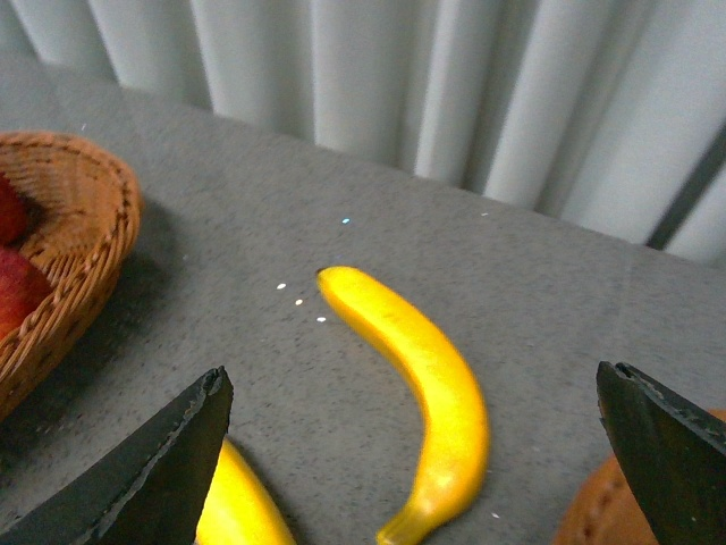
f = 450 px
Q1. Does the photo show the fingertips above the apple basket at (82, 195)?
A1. no

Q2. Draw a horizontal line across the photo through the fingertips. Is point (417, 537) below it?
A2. yes

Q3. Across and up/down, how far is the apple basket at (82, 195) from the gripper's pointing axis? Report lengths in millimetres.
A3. left: 255 mm, then down: 64 mm

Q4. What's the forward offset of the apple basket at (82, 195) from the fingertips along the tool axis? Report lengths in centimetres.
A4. 29.8 cm

